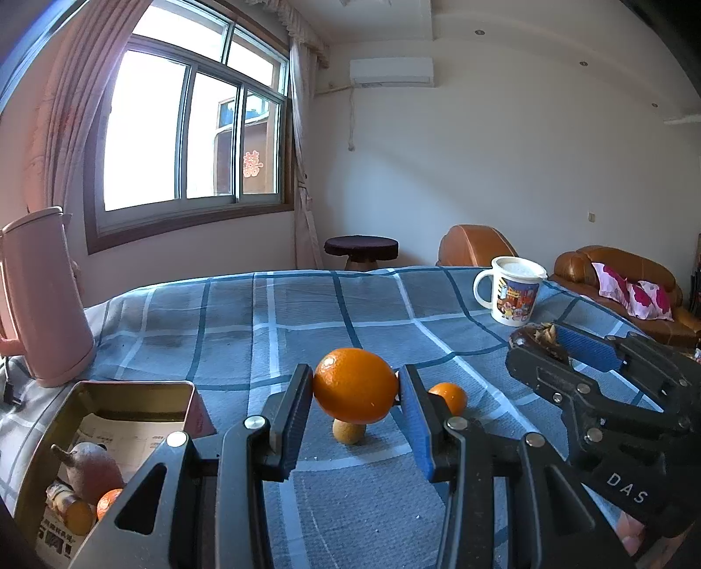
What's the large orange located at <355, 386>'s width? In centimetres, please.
3.7 cm
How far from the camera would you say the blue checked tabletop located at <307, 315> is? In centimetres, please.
37.3 cm
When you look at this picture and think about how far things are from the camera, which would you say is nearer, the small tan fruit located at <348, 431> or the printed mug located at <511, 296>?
The small tan fruit
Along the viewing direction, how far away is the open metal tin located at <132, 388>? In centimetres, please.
16.9 cm
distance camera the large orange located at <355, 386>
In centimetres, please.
10.8 cm
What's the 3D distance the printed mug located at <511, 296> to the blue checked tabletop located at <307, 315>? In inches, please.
12.4 in
